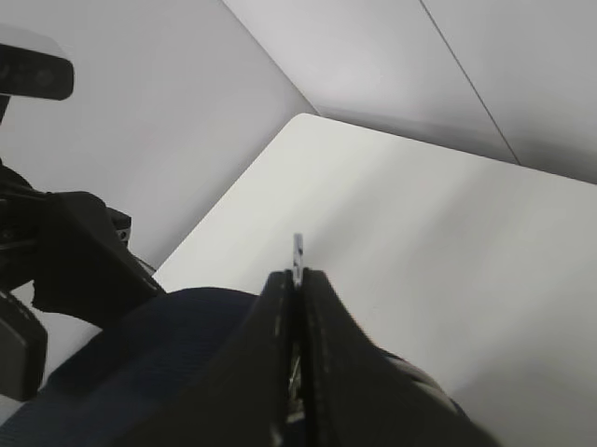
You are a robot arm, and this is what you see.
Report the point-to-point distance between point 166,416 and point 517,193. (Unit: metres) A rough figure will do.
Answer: 0.35
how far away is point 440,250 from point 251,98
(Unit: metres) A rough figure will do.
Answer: 0.47
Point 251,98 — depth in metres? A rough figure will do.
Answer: 0.75
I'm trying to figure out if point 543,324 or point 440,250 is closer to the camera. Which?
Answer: point 543,324
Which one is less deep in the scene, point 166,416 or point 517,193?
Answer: point 166,416
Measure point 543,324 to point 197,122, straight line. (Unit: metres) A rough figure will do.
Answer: 0.58
